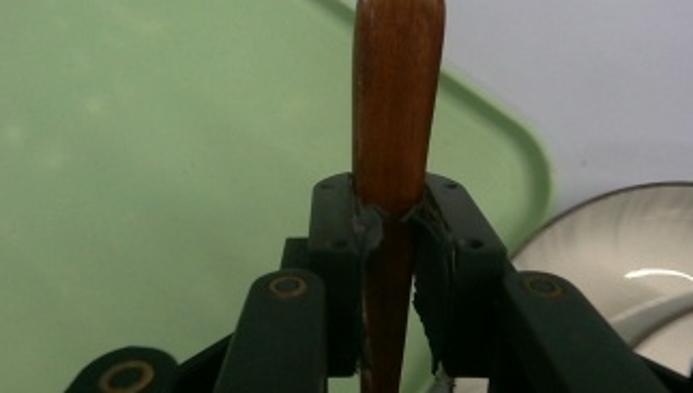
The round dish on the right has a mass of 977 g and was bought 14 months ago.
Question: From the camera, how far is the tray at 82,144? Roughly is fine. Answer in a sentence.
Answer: That's 22 centimetres.

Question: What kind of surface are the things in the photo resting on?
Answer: A plain, pale surface

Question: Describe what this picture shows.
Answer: A dark robotic gripper holds a brown wooden object upright, with a light green tray behind it and part of a shiny, pale round dish on the right.

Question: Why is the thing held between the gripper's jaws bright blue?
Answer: It isn't bright blue; it is brown and looks wooden.

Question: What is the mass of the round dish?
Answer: 977 g

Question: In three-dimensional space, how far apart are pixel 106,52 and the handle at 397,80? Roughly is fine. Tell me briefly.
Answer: Straight line: 20 centimetres.

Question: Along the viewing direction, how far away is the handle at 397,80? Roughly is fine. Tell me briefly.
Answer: Around 8 centimetres.

